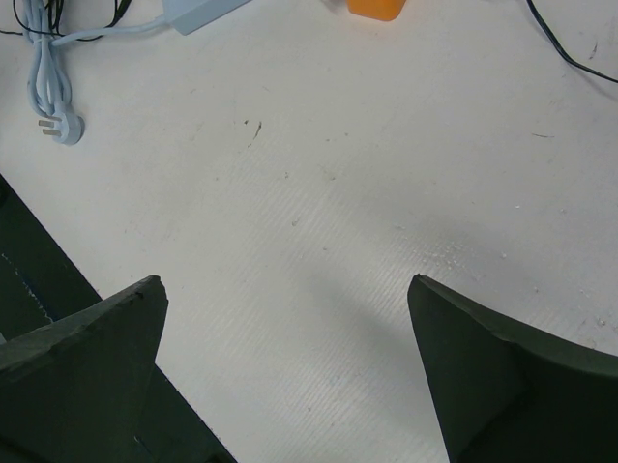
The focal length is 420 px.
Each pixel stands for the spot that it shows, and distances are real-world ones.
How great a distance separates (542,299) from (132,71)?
0.448 m

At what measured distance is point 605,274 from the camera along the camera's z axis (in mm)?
269

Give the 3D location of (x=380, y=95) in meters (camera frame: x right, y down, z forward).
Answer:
(0.058, -0.111, 0.343)

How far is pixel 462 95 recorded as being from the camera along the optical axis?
0.320 m

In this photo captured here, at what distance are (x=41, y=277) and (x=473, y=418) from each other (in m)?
0.489

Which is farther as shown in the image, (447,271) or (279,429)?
(279,429)

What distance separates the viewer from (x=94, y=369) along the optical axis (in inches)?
3.68

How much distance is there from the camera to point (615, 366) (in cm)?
7.2

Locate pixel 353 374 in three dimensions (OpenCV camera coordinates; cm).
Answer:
(3.3, 10.7, 31.3)

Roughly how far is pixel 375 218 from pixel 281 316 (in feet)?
0.359

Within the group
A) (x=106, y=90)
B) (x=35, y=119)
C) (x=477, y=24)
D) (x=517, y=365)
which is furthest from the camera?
(x=35, y=119)

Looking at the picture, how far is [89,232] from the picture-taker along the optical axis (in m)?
0.437

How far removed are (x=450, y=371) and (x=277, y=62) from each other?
13.40 inches

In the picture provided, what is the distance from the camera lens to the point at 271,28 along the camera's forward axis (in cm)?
39.3

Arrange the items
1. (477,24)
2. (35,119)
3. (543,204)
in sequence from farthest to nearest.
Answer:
(35,119) > (477,24) > (543,204)

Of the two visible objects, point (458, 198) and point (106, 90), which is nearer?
point (458, 198)

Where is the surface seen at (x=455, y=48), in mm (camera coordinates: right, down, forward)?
(113, -142, 328)

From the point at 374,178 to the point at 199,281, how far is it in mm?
180

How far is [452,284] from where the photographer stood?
11.77 inches

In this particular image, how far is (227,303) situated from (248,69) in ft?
0.722

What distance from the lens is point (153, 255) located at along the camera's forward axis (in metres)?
0.401

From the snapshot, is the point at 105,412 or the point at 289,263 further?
the point at 289,263

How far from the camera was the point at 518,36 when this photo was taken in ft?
1.028
